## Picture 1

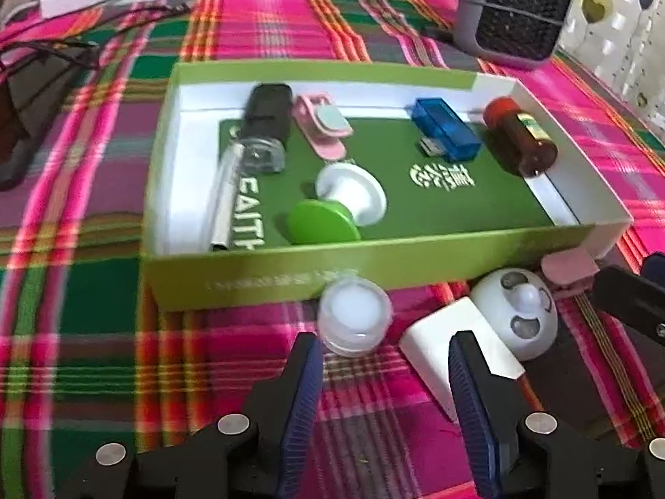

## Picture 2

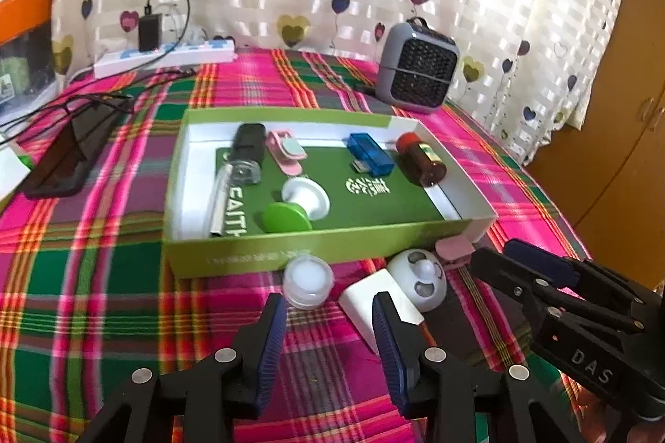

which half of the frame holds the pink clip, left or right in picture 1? right
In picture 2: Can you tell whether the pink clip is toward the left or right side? right
